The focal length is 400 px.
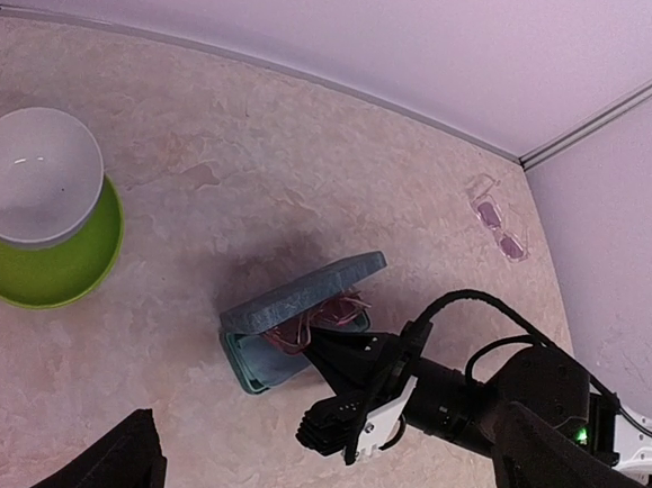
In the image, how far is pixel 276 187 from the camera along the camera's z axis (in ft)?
1.481

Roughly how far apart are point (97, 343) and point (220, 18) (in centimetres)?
42.4

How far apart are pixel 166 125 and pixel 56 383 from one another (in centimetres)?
28.5

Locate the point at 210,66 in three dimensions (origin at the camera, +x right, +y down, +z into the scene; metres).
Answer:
(-0.148, -0.226, 0.459)

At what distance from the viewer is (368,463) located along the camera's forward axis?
0.386 meters

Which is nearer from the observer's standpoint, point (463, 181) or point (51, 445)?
point (51, 445)

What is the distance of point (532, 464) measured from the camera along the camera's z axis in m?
0.074

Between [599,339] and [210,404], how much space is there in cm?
86.0

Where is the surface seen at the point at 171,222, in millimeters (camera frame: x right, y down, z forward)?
(-149, -21, 366)

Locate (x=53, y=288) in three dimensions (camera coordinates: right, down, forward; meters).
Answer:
(-0.226, 0.038, 0.276)

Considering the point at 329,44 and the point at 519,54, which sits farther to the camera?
the point at 519,54

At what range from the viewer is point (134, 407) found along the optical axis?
28.7 centimetres

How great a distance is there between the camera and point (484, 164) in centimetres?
76.8

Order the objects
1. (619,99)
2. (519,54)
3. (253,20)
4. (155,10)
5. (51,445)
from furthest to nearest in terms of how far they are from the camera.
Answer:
(619,99) > (519,54) > (253,20) > (155,10) > (51,445)

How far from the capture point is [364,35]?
0.530 m

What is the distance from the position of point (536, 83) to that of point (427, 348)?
55.4cm

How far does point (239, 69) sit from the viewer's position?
486mm

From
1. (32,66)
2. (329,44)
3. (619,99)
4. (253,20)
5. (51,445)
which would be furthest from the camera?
(619,99)

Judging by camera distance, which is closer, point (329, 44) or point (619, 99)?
point (329, 44)

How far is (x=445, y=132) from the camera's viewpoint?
72.3 centimetres

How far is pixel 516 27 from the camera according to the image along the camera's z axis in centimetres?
52.4

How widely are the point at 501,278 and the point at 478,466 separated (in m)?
0.325

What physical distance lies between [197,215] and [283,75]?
0.856 ft
